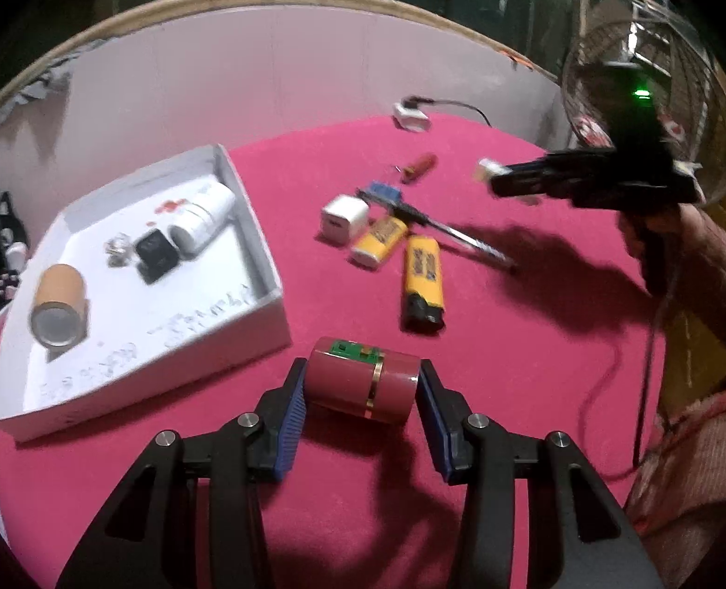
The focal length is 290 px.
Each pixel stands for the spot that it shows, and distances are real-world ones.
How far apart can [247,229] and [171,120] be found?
299 millimetres

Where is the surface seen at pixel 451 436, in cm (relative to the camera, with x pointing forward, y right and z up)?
(7.2, 2.5, -4.0)

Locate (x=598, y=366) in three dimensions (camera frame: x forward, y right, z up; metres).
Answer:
(0.147, 0.167, -0.050)

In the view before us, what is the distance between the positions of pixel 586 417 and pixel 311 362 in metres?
0.165

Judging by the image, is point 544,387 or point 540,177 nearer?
point 544,387

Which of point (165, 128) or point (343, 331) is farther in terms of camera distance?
point (165, 128)

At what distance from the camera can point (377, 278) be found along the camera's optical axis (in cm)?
19.7

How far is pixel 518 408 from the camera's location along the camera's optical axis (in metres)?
0.132

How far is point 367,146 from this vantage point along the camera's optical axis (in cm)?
38.5

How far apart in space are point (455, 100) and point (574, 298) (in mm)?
722

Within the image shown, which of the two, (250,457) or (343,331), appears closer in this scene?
(250,457)

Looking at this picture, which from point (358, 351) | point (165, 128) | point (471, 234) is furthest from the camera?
point (165, 128)

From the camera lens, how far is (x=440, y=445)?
2.90 inches

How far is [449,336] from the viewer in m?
0.165

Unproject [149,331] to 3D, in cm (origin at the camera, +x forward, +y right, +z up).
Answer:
(15.3, -14.4, -2.4)

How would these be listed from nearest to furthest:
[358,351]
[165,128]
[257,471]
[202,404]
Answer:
[257,471] < [358,351] < [202,404] < [165,128]

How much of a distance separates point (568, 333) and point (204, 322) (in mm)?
250

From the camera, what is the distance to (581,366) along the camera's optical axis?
14.8 centimetres

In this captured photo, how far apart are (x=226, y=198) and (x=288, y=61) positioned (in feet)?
1.087

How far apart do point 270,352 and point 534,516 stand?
0.147 metres

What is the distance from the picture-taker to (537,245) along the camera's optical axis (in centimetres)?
23.7

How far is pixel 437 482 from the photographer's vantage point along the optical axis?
10.8 cm

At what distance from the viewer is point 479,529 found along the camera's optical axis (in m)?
0.040
